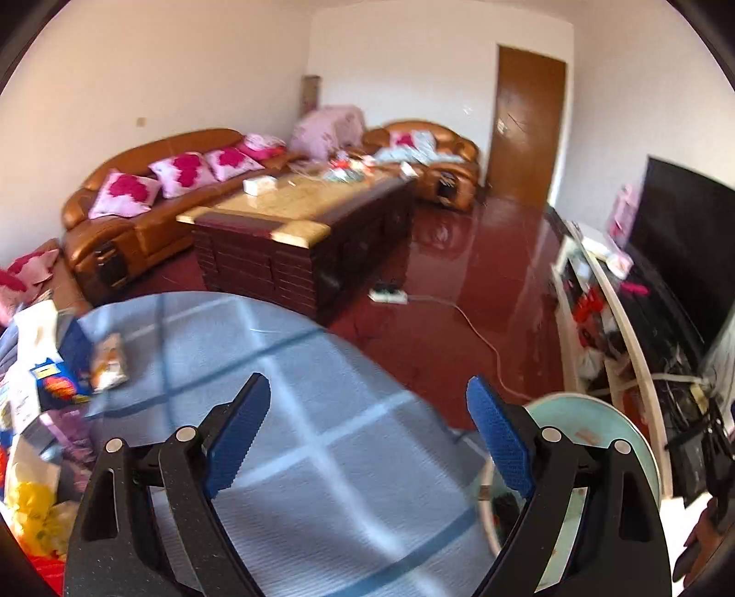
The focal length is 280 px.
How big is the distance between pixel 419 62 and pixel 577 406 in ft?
13.001

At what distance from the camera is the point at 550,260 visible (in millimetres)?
1879

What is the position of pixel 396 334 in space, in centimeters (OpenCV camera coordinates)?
(11.6, 13.3, 115.8)

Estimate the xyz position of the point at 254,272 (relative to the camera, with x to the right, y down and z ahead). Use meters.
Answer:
(-0.467, -0.121, 1.098)

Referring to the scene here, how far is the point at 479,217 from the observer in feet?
8.137

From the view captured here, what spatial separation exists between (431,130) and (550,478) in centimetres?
333.9

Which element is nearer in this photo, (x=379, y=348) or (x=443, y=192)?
(x=379, y=348)

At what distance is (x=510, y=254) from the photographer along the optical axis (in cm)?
187.4

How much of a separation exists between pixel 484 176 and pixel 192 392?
3.739 m

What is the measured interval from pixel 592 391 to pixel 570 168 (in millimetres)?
2829

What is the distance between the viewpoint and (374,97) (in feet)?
10.018

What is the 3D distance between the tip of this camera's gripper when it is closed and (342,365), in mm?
108

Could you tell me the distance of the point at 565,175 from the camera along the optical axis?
2503mm

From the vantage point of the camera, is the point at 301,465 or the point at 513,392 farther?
the point at 513,392

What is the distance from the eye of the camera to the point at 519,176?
2972mm

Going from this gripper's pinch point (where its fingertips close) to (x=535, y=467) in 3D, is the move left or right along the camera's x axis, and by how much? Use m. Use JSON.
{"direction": "right", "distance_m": 0.047}

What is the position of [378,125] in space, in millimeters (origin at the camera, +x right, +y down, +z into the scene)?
(138, -2353, 3250)

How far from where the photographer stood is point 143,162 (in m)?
1.512

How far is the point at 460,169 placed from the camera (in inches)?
87.89

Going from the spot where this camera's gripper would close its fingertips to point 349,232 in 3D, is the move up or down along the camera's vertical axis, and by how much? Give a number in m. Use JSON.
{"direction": "up", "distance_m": 0.318}

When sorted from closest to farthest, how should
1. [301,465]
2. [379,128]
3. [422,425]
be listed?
1. [301,465]
2. [422,425]
3. [379,128]

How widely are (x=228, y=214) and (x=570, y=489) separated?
1.274 metres

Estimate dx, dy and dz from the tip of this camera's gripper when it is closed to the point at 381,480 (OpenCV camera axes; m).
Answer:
(0.009, 0.081, 0.027)

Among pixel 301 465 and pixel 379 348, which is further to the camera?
pixel 379 348

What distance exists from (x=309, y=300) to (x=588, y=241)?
4.068 feet

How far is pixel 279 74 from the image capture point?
272.1 cm

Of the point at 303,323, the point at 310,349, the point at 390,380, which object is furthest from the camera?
the point at 303,323
